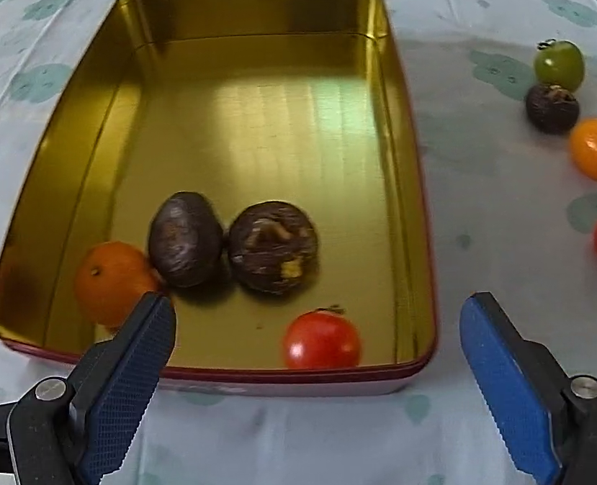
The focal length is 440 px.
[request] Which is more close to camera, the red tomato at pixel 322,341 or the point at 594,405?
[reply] For the red tomato at pixel 322,341 versus the point at 594,405, closer to the camera is the point at 594,405.
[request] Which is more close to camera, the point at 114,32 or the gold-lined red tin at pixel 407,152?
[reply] For the point at 114,32 versus the gold-lined red tin at pixel 407,152, closer to the camera is the gold-lined red tin at pixel 407,152.
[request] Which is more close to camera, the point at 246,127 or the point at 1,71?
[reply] For the point at 246,127 versus the point at 1,71, closer to the camera is the point at 246,127.
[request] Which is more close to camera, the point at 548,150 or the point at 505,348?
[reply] For the point at 548,150 versus the point at 505,348, closer to the camera is the point at 505,348.
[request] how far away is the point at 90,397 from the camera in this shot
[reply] The point at 90,397 is at a depth of 7.4 cm.
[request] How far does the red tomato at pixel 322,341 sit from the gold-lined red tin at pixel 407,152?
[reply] Straight-line distance, the gold-lined red tin at pixel 407,152 to the red tomato at pixel 322,341: 8.7 cm.
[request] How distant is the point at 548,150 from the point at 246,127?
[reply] The distance from the point at 246,127 to the point at 548,150 is 17.7 cm.
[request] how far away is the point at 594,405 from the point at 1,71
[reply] The point at 1,71 and the point at 594,405 are 40.8 cm apart.
